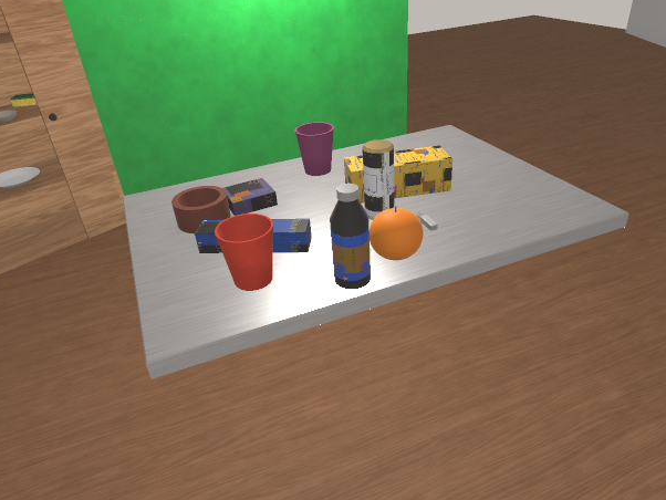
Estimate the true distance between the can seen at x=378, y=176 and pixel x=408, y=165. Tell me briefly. Straight-line distance, the can seen at x=378, y=176 to pixel x=408, y=165: 0.113m.
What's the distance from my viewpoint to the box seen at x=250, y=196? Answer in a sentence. Along the camera's viewing axis, the box seen at x=250, y=196 is 0.961m out.
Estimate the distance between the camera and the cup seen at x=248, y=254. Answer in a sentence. The camera sees the cup seen at x=248, y=254 at a depth of 0.712m.
